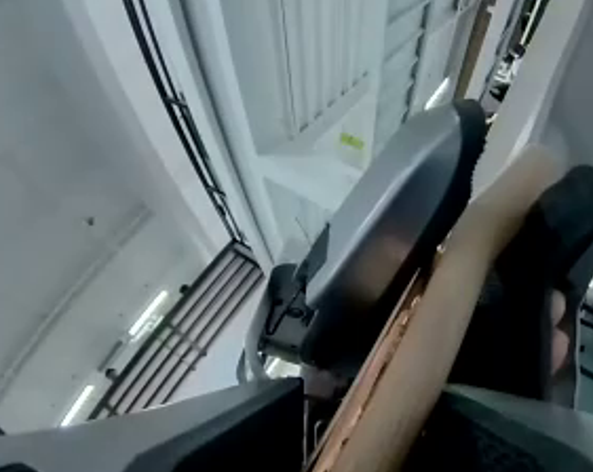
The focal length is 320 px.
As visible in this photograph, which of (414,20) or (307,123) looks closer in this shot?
(414,20)

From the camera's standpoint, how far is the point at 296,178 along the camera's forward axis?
2328 millimetres

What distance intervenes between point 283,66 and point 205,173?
1.737 m

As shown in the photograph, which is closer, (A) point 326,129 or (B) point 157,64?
(B) point 157,64

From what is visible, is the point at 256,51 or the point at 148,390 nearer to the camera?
the point at 256,51

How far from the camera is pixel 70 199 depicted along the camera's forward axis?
391.7 cm

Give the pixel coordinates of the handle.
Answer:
(397, 395)

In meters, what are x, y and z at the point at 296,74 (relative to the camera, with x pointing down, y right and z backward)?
(-1.347, -0.038, -2.520)

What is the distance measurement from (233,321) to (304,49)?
12.066 ft

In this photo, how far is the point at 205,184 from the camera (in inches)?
151.66

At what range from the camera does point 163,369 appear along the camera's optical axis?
440.1 centimetres

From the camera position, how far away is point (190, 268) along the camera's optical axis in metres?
6.150

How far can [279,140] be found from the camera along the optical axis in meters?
2.755

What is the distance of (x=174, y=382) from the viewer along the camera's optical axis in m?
4.340

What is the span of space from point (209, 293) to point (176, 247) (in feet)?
4.984

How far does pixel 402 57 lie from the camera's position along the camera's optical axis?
1471 mm

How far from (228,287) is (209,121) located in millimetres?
3110

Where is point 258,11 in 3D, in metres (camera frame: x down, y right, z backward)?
(-1.380, -0.288, -1.760)
